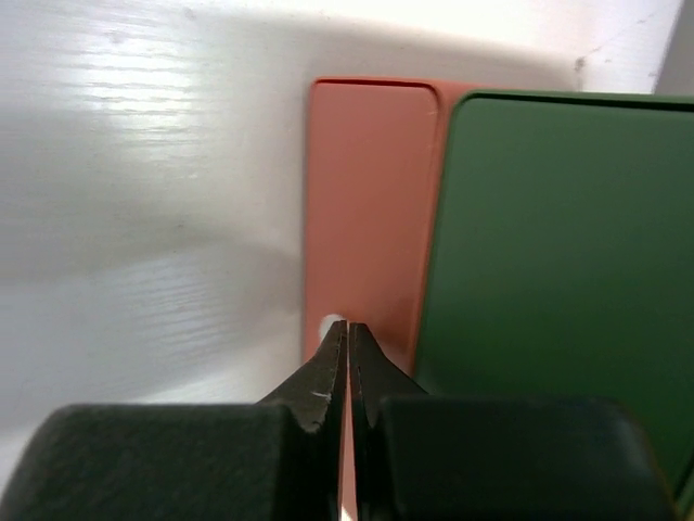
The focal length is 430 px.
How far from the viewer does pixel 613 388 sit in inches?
3.49

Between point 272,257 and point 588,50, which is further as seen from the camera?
point 588,50

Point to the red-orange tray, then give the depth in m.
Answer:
(362, 195), 0.141 m

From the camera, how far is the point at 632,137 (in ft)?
0.259

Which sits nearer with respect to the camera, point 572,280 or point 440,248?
point 572,280

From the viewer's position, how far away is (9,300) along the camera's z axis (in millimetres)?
133

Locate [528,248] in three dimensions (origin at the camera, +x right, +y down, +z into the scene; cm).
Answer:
(4.1, -0.4, 9.9)

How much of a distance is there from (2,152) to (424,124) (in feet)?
0.389

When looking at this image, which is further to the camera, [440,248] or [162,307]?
[162,307]

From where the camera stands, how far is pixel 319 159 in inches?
6.26

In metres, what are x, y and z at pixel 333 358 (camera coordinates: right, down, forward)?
(-0.005, 0.024, 0.107)

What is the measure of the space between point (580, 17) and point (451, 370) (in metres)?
0.226

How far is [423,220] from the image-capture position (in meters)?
0.120

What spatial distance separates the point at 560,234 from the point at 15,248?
0.501 feet

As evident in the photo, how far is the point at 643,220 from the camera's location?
0.080m

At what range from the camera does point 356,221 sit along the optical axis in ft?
0.480

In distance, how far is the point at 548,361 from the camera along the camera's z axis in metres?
0.099

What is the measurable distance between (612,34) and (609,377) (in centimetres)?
25.7
